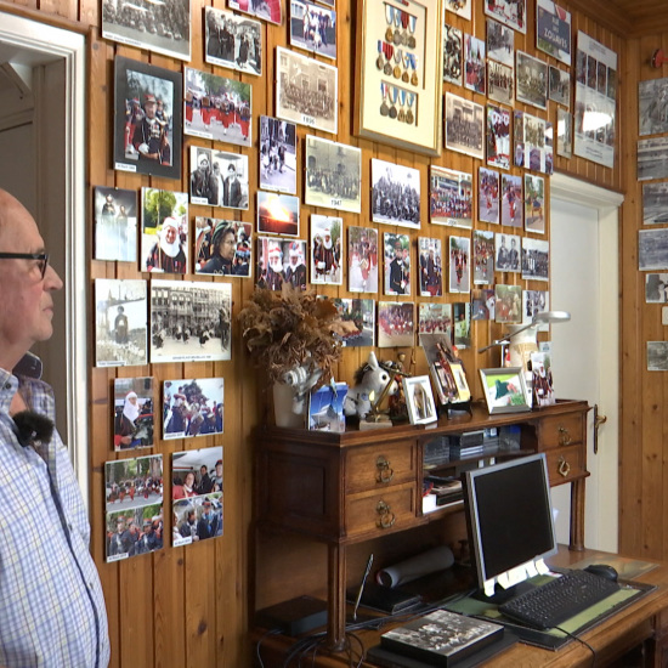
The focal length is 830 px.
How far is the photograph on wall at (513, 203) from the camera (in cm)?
335.2
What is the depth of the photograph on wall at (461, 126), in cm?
308.6
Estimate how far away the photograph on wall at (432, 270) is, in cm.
291.6
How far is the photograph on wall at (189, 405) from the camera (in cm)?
211.1
